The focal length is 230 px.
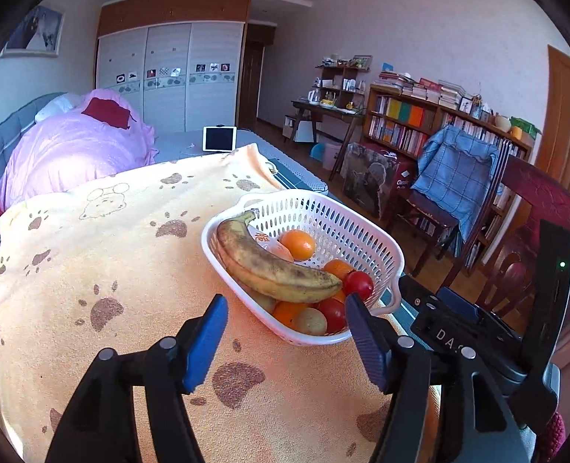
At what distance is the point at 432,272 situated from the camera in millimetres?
1317

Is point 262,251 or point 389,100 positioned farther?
point 389,100

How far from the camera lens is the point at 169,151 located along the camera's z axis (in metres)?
1.578

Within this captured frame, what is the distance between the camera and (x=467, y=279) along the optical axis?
4.163ft

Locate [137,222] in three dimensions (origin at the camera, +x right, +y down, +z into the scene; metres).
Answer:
(-0.216, -0.015, 0.286)

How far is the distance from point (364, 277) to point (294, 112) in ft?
13.065

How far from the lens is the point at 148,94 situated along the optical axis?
8.380ft

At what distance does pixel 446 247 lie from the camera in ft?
4.536

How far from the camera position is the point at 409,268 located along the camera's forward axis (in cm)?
132.8

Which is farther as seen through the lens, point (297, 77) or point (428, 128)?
point (297, 77)

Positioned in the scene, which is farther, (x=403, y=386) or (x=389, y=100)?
(x=389, y=100)

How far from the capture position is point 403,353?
6.5cm

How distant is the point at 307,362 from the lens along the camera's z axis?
0.181 metres

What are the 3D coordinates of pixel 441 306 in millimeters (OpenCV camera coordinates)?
(103, 48, 119)

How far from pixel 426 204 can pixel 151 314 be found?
1.473 metres

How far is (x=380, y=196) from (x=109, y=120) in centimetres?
217.6

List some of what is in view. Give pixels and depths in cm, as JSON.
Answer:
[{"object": "yellow paw-print blanket", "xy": [133, 201], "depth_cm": 33.3}]

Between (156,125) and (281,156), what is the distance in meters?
2.571
